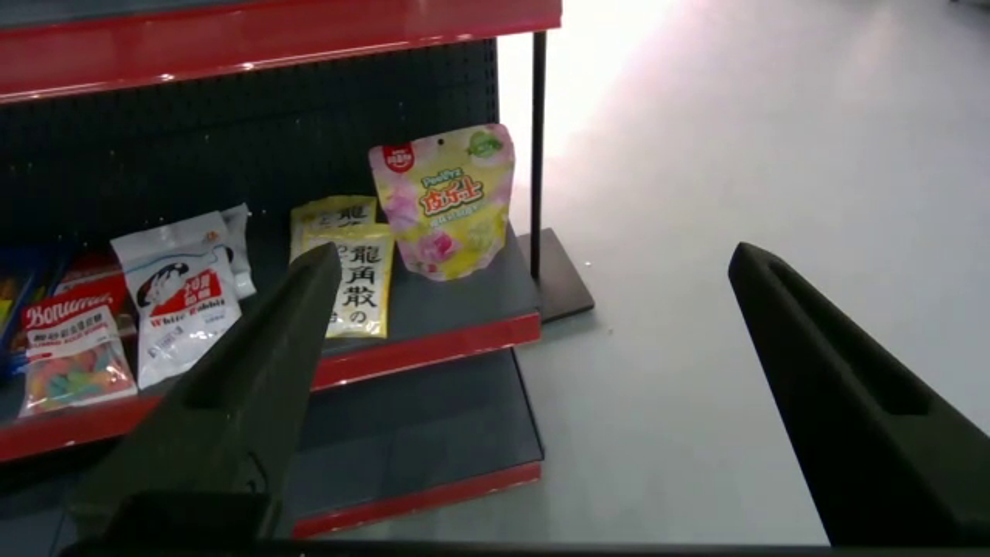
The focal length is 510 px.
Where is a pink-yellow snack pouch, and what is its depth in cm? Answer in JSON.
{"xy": [444, 172], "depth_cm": 61.5}
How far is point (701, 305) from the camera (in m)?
1.292
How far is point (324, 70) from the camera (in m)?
0.687
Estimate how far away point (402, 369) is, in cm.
67.2
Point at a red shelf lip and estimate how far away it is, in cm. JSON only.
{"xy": [132, 51], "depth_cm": 32.0}
